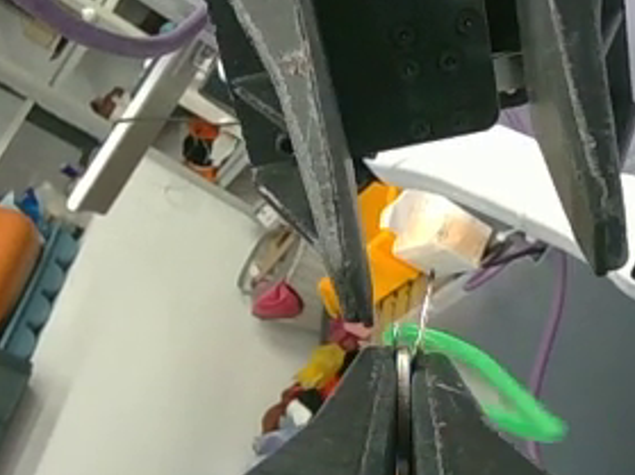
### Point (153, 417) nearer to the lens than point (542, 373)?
No.

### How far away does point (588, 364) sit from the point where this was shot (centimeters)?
Roughly 73.3 cm.

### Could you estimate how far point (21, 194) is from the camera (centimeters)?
Roughly 297.8 cm.

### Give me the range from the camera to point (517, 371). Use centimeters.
Roughly 81.4 cm.

